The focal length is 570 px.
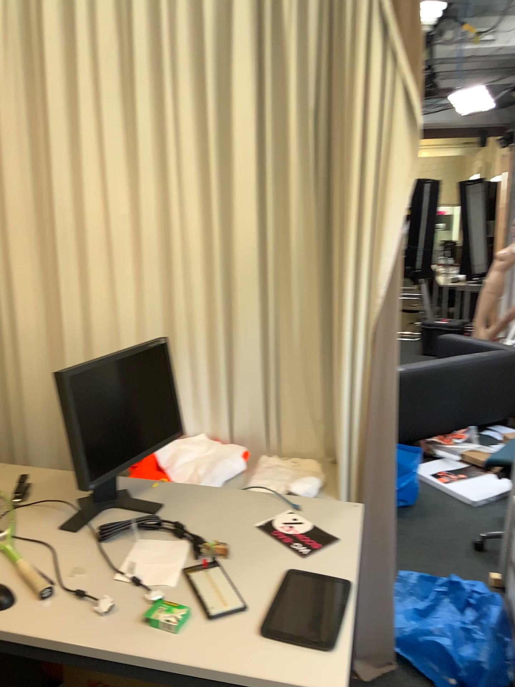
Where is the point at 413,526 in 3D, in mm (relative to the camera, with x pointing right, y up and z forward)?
(869, -1053, 3166)

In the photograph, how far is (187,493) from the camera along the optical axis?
6.41 ft

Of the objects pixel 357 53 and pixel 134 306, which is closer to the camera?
pixel 357 53

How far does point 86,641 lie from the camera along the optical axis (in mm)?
1248

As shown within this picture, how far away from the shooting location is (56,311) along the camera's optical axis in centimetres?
229

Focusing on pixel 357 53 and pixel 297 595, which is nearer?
pixel 297 595

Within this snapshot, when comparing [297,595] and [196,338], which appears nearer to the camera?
[297,595]

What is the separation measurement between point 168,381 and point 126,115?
3.20 ft

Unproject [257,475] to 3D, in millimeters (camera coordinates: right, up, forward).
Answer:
(4, -533, 2191)

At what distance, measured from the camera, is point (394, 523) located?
317 centimetres

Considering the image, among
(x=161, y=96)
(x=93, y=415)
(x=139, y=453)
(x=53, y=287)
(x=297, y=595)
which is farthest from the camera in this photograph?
(x=53, y=287)

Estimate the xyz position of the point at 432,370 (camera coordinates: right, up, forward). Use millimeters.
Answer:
(1281, -251, 4168)

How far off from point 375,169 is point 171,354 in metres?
1.08

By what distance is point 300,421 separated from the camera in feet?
7.54

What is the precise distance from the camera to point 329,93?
1891 mm

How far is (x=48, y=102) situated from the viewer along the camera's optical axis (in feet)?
6.88

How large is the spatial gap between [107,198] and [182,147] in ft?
1.15

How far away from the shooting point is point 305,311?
2.14 meters

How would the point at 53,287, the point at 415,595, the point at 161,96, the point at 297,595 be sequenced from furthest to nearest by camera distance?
the point at 415,595
the point at 53,287
the point at 161,96
the point at 297,595

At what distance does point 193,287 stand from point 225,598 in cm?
119

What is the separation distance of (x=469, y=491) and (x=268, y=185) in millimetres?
2275

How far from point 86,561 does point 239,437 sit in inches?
37.5

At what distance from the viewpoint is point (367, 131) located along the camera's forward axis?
1806 millimetres
